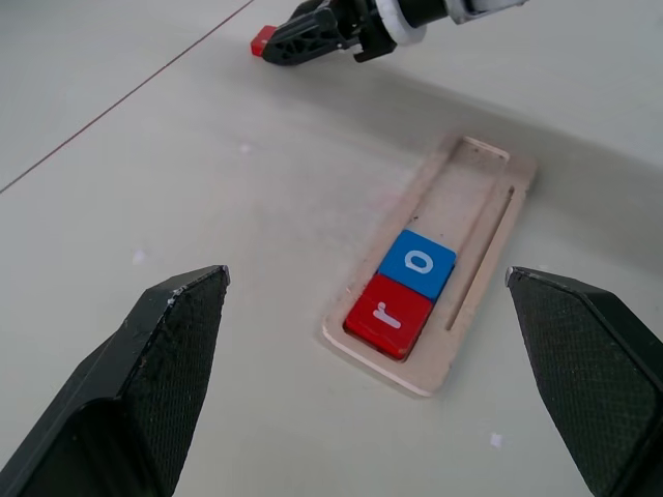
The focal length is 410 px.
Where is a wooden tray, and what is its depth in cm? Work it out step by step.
Location: (478, 223)
Endpoints: (380, 226), (487, 285)
Span in the image = sqrt((487 - 380)^2 + (285 - 226)^2) = 122 px
True span: about 6.2 cm
Distance = focal length * true span / span in the image = 410 * 6.2 / 122 = 20.8 cm
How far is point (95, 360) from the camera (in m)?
0.062
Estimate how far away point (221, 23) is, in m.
0.323
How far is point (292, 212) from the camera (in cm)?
23.2
